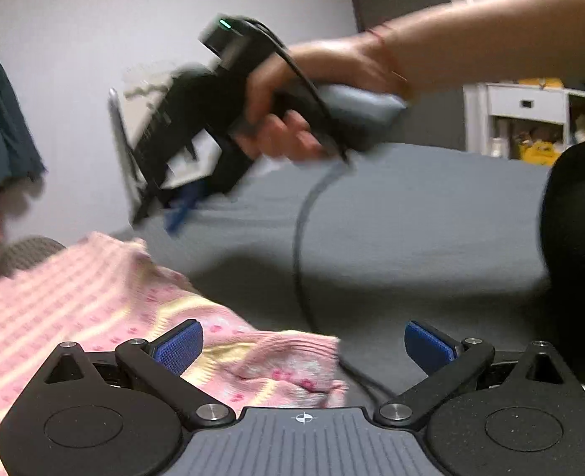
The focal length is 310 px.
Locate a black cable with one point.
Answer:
(297,250)

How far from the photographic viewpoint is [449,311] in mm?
220

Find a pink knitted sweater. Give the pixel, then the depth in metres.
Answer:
(75,300), 0.310 metres

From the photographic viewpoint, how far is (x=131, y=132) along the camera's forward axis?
131.4 centimetres

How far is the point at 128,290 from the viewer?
0.288m

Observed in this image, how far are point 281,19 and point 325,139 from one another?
2031mm

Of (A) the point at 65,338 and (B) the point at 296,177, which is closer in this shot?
(A) the point at 65,338

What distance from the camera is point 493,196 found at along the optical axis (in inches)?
16.73

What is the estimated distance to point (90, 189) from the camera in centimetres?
132.2

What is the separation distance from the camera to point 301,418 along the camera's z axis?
58 mm

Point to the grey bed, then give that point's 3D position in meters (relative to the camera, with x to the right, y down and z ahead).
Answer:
[409,228], at (0.145, -0.012, 0.367)

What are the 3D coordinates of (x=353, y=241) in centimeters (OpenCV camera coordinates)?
(7.1, 0.4, 36.0)

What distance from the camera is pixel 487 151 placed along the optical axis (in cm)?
159.4

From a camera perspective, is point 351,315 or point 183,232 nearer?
point 351,315

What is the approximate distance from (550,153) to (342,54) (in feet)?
5.894

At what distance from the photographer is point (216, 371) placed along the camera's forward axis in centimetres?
18.8

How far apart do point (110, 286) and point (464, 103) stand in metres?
2.079

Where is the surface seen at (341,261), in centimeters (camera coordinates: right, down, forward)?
(5.1, 2.4, 32.3)

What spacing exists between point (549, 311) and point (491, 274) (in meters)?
0.073

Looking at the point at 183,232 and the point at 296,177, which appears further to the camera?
the point at 296,177
